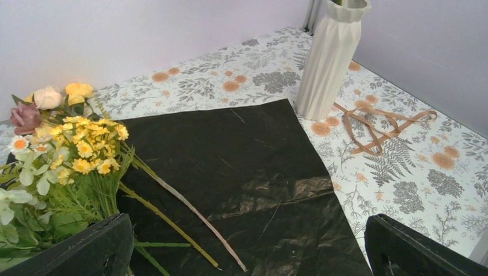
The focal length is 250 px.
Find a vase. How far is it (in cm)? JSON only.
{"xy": [338, 31], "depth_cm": 40.9}
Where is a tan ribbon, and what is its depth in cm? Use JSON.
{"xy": [392, 116], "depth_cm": 57.9}
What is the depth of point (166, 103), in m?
0.565
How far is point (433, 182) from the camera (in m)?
0.468
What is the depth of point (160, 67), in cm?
64.9
